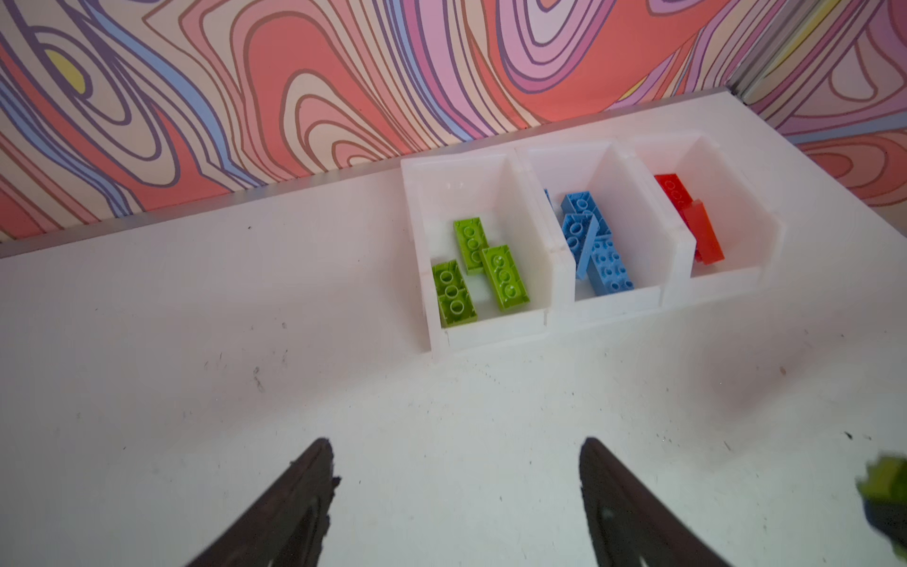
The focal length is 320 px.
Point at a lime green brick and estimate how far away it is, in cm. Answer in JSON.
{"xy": [470, 233], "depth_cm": 36.3}
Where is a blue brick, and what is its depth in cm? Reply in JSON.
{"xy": [581, 225], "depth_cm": 34.2}
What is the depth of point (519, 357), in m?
0.31
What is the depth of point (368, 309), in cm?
32.5
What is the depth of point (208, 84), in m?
0.32
